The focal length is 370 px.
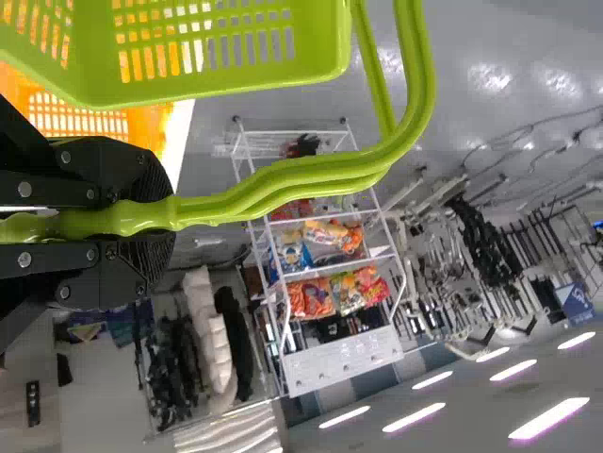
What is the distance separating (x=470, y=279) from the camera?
3.550m

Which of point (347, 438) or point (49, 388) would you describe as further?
point (347, 438)

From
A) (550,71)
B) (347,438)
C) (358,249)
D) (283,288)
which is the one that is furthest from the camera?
(347,438)

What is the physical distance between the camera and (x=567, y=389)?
5068 mm

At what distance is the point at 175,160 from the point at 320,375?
1321 millimetres

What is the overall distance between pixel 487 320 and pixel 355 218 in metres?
2.293

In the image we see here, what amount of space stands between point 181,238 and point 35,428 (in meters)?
2.042

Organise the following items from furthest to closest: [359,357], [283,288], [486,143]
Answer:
[486,143] > [359,357] > [283,288]

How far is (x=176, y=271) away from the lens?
405.2 centimetres

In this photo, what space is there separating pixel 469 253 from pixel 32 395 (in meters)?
4.580

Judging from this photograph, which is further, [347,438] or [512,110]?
[347,438]

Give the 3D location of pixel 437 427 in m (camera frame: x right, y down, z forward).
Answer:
(1.957, 2.917, 5.243)

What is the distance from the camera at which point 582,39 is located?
91.01 inches

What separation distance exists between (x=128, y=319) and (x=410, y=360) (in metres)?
7.892

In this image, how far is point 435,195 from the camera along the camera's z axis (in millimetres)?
4023

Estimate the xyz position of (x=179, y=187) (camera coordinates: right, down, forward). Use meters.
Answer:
(-0.849, -0.249, 2.591)

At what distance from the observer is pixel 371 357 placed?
6.574 ft

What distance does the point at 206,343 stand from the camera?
133.34 inches

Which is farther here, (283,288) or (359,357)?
(359,357)

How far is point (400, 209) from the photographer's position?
4.158 metres

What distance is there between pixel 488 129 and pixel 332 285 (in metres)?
2.117

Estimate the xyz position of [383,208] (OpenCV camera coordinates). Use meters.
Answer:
(0.877, -0.156, 3.911)

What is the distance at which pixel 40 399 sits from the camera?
3257 millimetres
